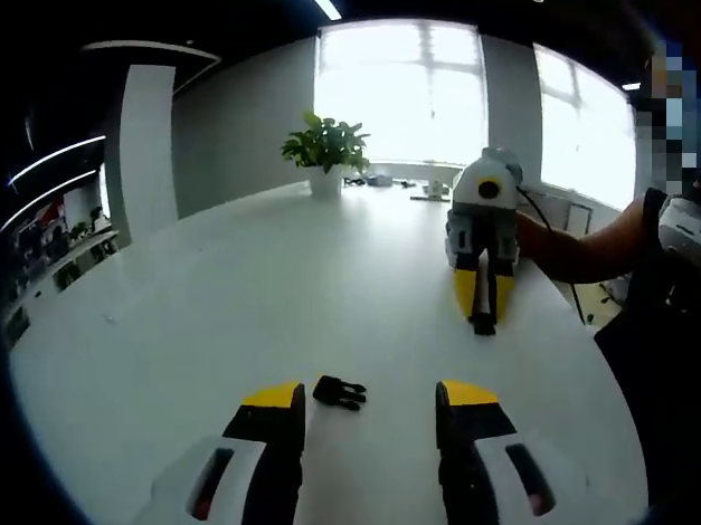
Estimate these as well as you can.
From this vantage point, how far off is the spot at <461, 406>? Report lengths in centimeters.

8 centimeters

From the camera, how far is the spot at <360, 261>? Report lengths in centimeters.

34 centimeters

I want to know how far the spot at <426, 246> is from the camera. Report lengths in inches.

15 inches

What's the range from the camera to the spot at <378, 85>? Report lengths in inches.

75 inches

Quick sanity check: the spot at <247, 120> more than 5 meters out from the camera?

No

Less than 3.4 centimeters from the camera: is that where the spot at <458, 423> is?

No

